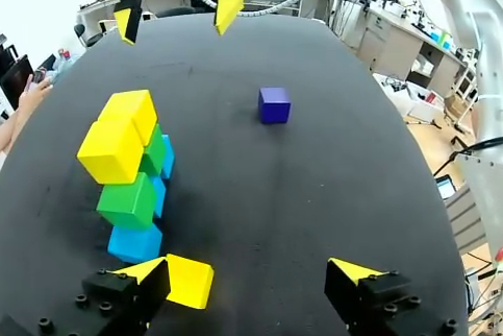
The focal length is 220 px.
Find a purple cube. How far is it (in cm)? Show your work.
Position in the image: (274, 98)
Edge pixels: (258, 105), (291, 105)
Span in pixels = 291 − 258 = 33 px
Actual span ≈ 3.5 cm
Depth = focal length × actual span / span in pixels = 220 × 3.5 / 33 = 23.3 cm
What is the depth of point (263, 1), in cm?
197.6
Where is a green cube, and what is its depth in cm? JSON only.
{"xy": [126, 207], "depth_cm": 11.7}
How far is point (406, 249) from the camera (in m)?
0.168
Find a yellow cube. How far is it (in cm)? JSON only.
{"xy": [109, 152], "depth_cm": 10.2}
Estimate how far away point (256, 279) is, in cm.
15.5
